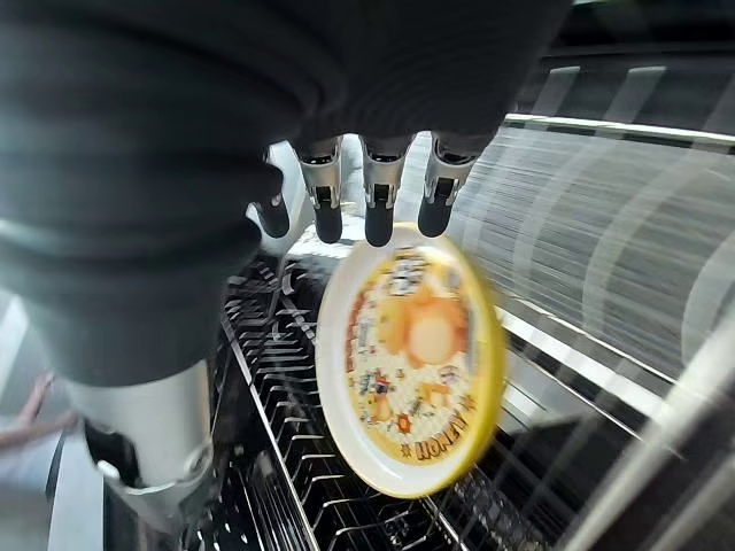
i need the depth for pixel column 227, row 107 1.9in
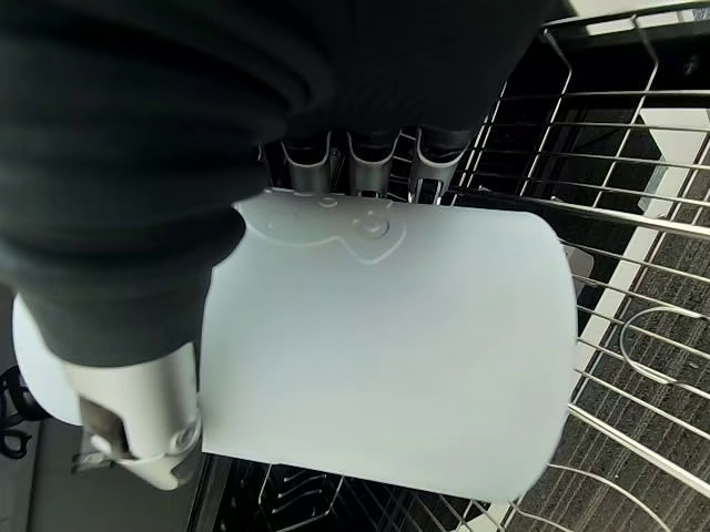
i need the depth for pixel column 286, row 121 2.5in
